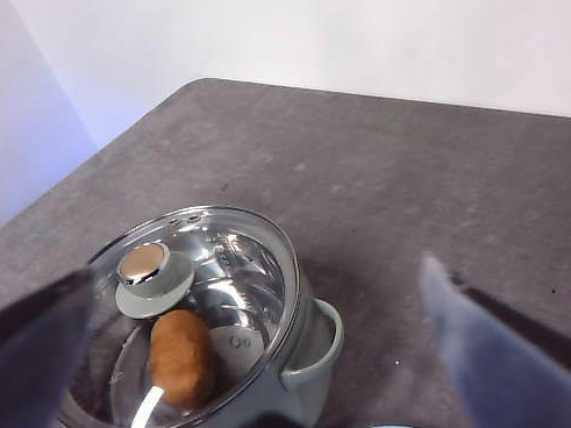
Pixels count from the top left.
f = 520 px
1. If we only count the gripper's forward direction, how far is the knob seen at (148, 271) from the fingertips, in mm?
Roughly 273 millimeters.
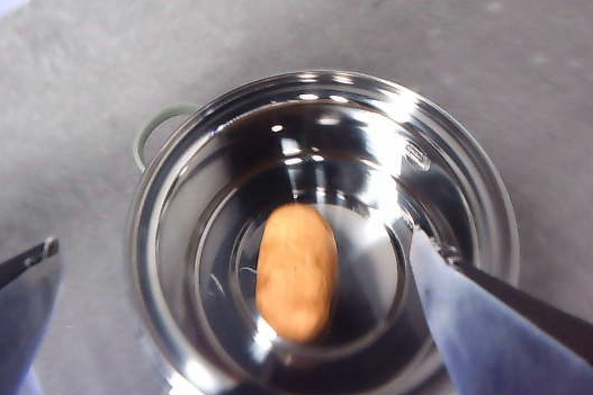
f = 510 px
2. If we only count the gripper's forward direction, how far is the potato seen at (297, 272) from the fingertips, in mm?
Roughly 166 millimeters.
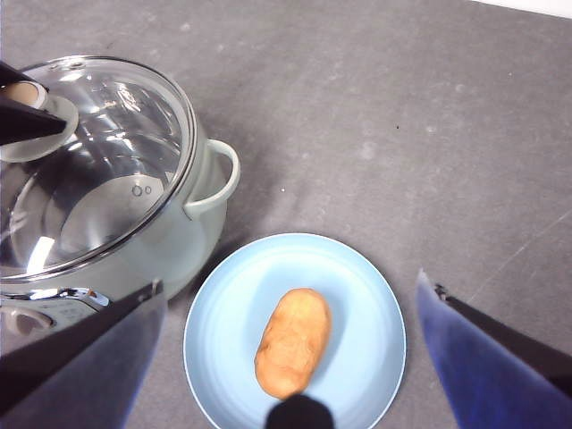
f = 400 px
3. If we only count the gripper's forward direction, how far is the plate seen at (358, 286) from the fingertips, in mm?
Roughly 230 millimeters.
